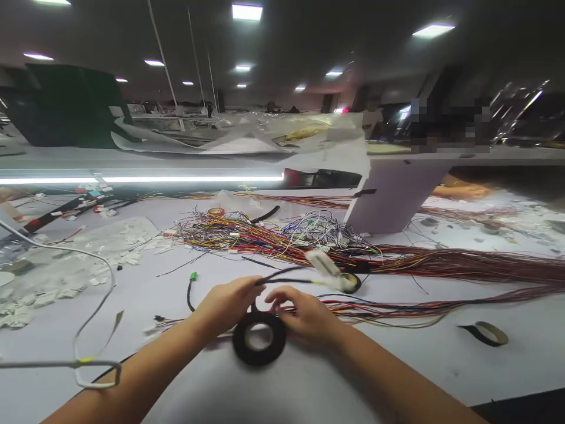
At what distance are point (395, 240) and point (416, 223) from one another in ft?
0.652

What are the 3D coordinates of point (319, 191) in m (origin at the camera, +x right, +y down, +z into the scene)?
(0.171, -0.125, 0.872)

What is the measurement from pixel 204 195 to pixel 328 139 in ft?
2.089

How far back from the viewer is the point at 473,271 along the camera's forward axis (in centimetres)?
52.4

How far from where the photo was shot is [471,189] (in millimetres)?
961

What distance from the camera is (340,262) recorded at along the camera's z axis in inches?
19.66

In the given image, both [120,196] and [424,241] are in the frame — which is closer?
[424,241]

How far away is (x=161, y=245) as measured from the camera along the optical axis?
52.1 cm

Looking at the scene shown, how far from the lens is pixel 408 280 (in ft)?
1.564

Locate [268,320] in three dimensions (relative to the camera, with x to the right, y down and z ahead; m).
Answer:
(-0.023, 0.234, 0.303)

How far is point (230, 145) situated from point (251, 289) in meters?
0.270

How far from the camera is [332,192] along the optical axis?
0.897 metres

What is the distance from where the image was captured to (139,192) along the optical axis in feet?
2.532

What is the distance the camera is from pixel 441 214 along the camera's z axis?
819 mm

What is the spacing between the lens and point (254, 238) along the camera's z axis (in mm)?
542

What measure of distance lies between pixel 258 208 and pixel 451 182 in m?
1.200

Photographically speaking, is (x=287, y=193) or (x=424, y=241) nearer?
(x=424, y=241)

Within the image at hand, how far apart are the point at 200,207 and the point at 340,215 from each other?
1.731 feet

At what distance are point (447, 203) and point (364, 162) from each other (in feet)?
2.996

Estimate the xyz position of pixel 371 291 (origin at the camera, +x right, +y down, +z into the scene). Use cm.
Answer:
(19.9, 23.8, 43.7)
